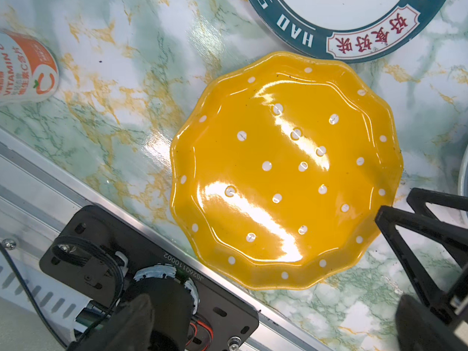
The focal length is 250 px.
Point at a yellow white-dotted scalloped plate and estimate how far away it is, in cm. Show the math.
Position in the image: (282, 174)
Endpoints: (220, 272), (352, 69)
Span in the image = √((352 - 220)² + (272 - 69)²) = 242 px
Real span ≈ 20.0 cm
Depth = focal length × real span / span in the image = 250 × 20.0 / 242 = 20.7 cm
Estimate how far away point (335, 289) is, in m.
0.278
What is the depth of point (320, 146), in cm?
22.5
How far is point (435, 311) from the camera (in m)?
0.162
